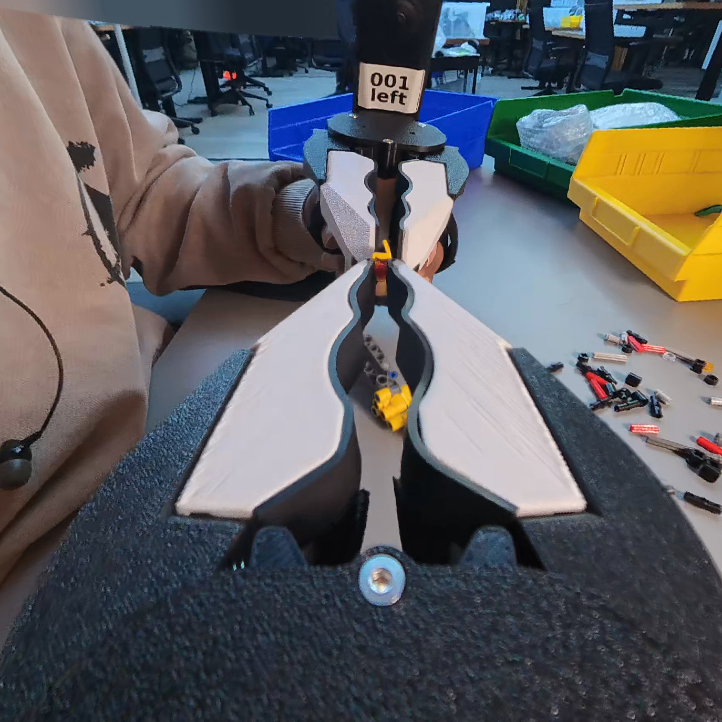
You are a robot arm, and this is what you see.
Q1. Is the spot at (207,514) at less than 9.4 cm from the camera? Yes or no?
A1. Yes

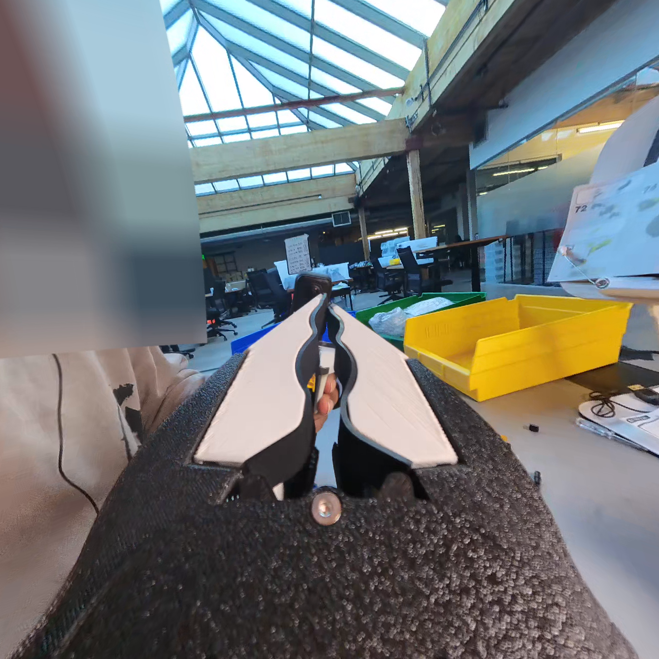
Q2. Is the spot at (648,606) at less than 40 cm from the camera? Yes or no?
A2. Yes

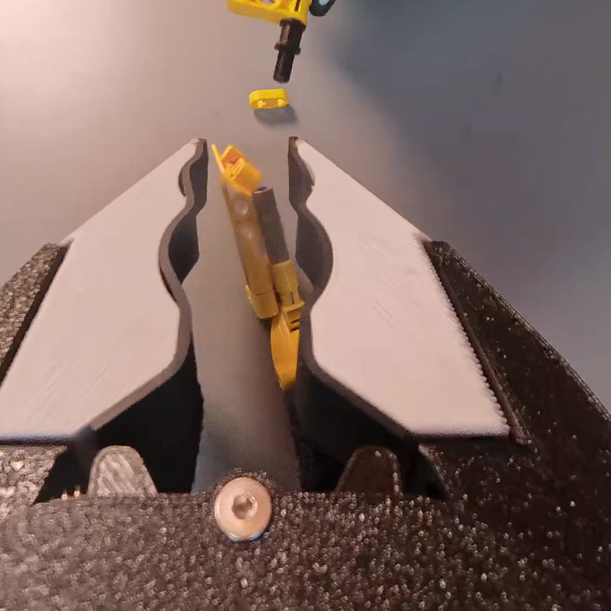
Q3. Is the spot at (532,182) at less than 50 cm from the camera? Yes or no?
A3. Yes

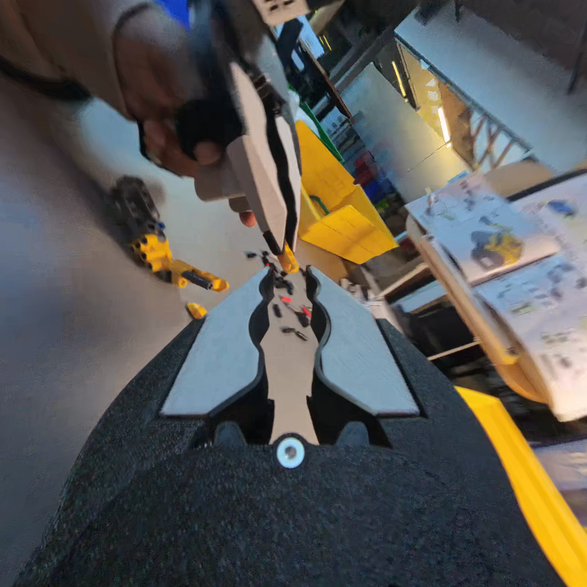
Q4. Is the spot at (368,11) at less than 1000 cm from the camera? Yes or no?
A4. Yes

